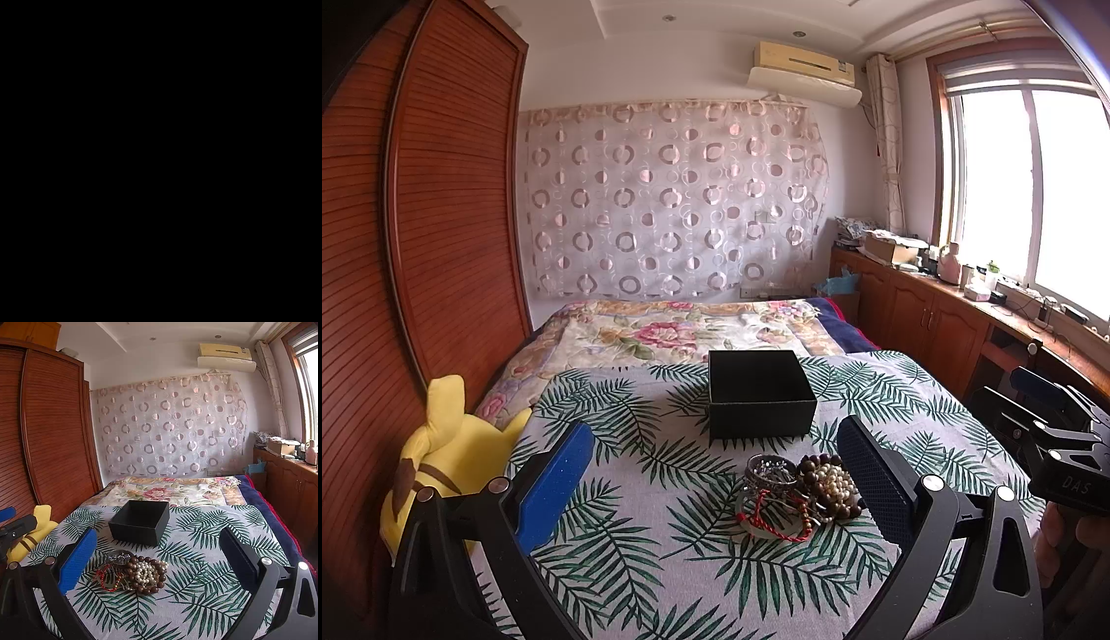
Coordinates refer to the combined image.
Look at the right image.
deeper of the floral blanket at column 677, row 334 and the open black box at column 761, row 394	The floral blanket
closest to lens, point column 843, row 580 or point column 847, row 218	Point column 843, row 580
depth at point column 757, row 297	2.36 meters
